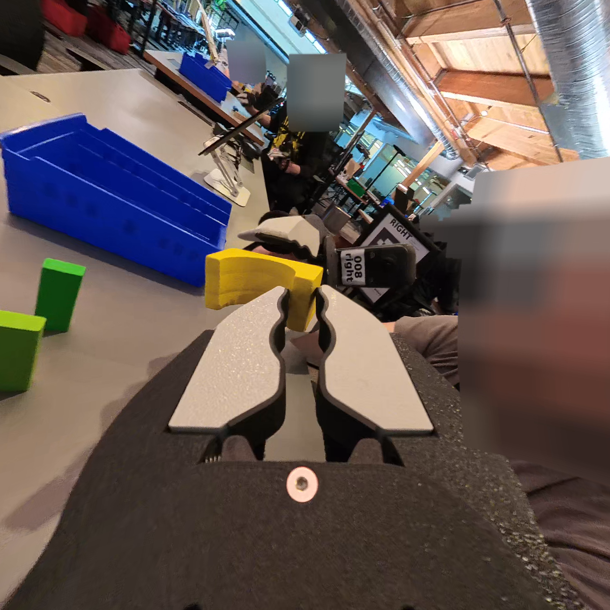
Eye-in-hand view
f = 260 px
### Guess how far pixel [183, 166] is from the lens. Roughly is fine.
Around 35 inches

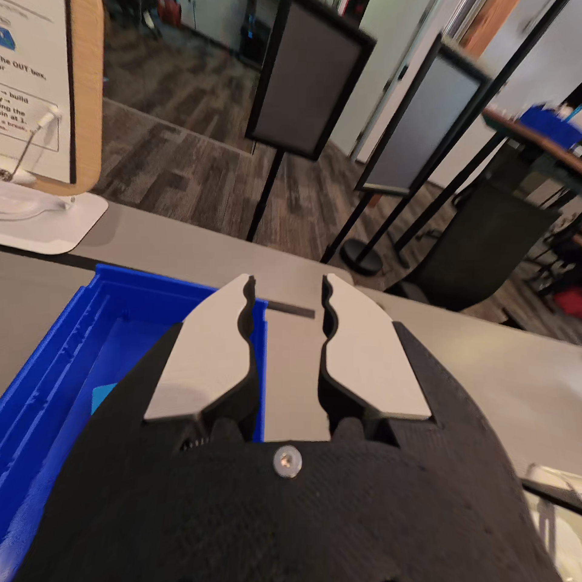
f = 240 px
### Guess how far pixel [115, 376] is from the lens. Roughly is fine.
Around 12 inches

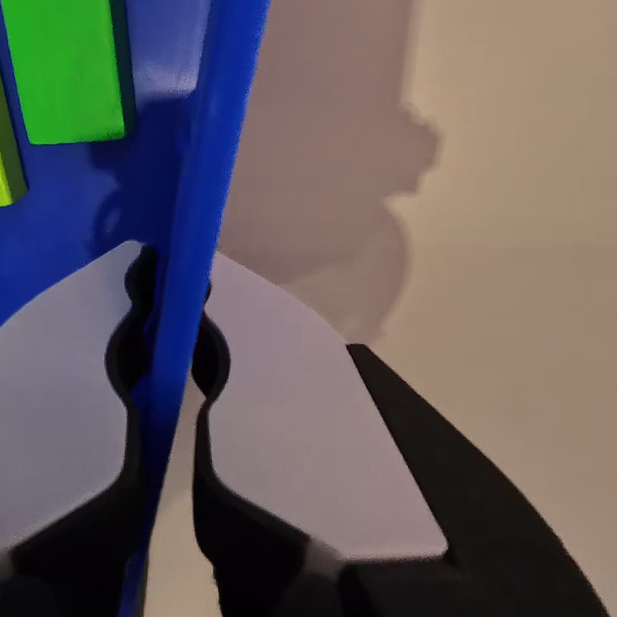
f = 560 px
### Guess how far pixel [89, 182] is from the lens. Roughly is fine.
Around 6 inches

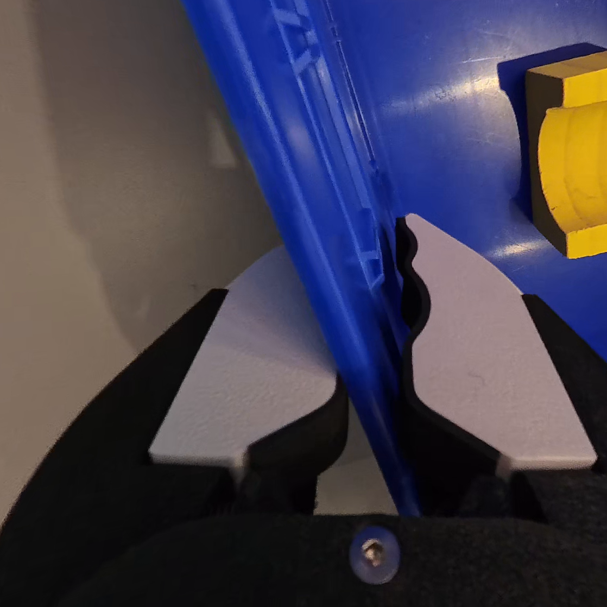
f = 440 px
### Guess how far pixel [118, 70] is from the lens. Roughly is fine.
Around 6 inches

